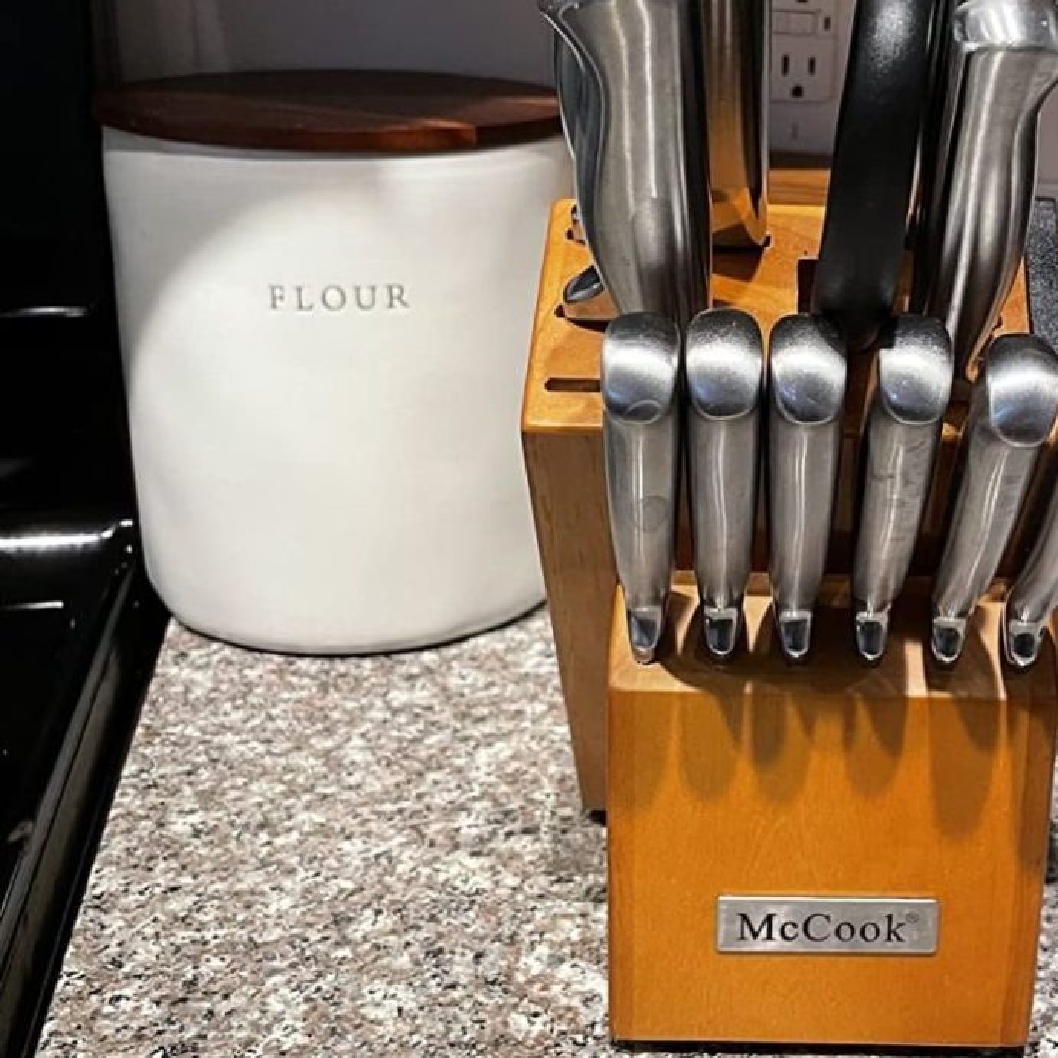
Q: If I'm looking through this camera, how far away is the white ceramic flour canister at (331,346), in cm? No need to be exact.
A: About 81 cm.
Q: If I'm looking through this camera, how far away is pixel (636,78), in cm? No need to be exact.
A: About 59 cm.
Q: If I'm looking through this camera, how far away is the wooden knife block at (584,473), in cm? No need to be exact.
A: About 66 cm.
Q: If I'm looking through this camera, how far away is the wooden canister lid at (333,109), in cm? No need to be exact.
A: About 82 cm.
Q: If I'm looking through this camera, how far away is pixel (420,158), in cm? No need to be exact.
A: About 80 cm.
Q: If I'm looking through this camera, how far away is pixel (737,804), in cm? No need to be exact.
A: About 66 cm.
